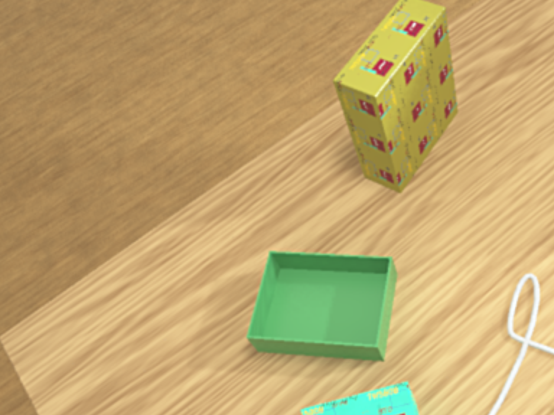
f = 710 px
Would you say the box at pixel x=400, y=92 or the point at x=553, y=78 is farther from the camera?
the point at x=553, y=78
I'd like to know the distance between the tray at pixel x=323, y=306 and the box at pixel x=400, y=92. I need it in millimetres.
292 mm
camera distance: the point at x=385, y=270 less than the point at x=321, y=131? (yes/no)
yes
Depth of the tray at pixel x=323, y=306 from the viewer (millimetres)?
924 mm
